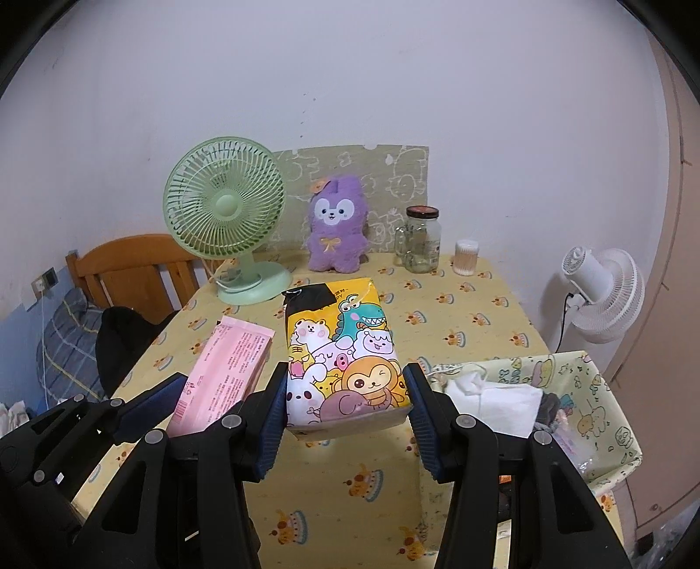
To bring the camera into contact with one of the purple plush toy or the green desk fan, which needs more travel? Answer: the purple plush toy
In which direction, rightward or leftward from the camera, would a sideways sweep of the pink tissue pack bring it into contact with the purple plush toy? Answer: rightward
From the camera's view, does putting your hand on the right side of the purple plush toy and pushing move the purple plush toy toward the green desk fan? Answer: yes
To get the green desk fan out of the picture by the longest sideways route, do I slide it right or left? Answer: right
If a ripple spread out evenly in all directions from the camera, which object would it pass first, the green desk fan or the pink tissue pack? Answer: the pink tissue pack
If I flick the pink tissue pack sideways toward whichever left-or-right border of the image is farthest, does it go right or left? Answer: right
